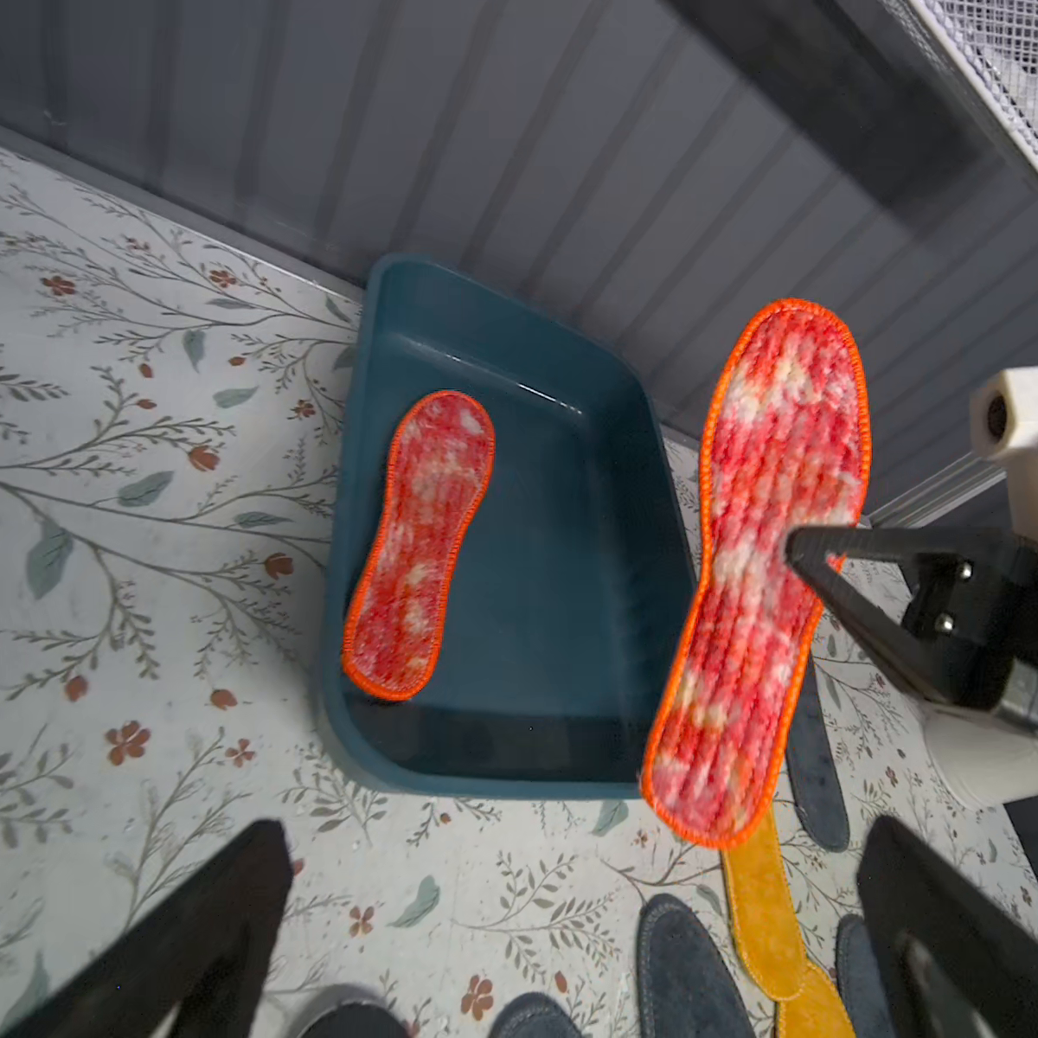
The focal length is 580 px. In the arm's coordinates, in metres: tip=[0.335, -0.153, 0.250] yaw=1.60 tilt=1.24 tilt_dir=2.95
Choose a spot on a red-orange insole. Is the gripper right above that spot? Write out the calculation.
Red-orange insole: at (442, 456)
Going straight down, the gripper lands at: (272, 971)
Offset right in the picture ≈ 0.022 m
Offset up in the picture ≈ 0.280 m
Picture right, in the arm's axes = (cos(yaw), sin(yaw)) = (cos(1.60), sin(1.60)) = (-0.029, 1.000)
Picture up, in the arm's axes = (-sin(yaw), cos(yaw)) = (-1.000, -0.029)
Move = offset right · picture right + offset up · picture up = 0.022 · (-0.029, 1.000) + 0.280 · (-1.000, -0.029) = (-0.281, 0.014) m
Goal = tip + move = (0.335, -0.153) + (-0.281, 0.014) = (0.054, -0.139) m
Distance to move = √((-0.281)² + 0.014²) = 0.281 m
Lined up (within 0.02 m)? 0.281 ≥ 0.02, so no
